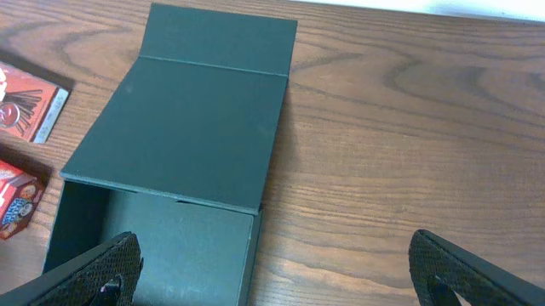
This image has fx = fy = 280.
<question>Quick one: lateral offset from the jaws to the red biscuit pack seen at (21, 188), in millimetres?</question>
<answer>297 millimetres left</answer>
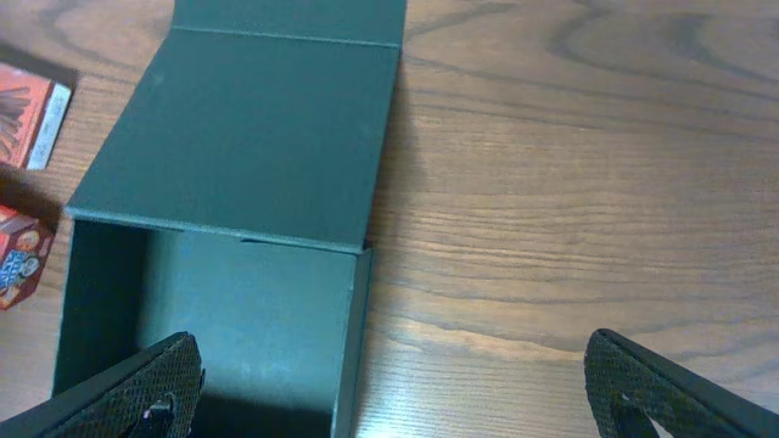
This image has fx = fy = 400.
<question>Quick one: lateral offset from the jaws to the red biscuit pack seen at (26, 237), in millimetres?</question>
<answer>299 millimetres left</answer>
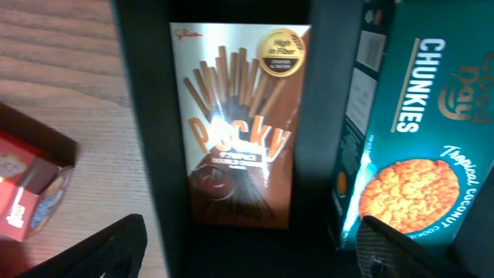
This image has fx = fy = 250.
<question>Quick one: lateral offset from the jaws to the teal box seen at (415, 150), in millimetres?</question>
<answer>92 millimetres right</answer>
